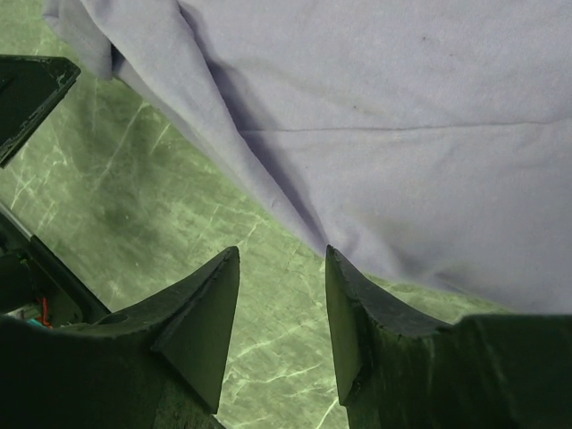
If I'm looking through this camera, how far away is pixel [187, 88]? (in inches)
Answer:
8.4 inches
Nearer to camera: pixel [492, 116], or pixel [121, 141]?
Answer:
Pixel [492, 116]
depth from camera for pixel [98, 197]
(in inches)
Answer:
12.8 inches
between pixel [473, 293] and pixel [492, 73] which is further from camera
Answer:
Pixel [473, 293]
What is the depth value of pixel [121, 14]? (in inches)
Answer:
8.9 inches
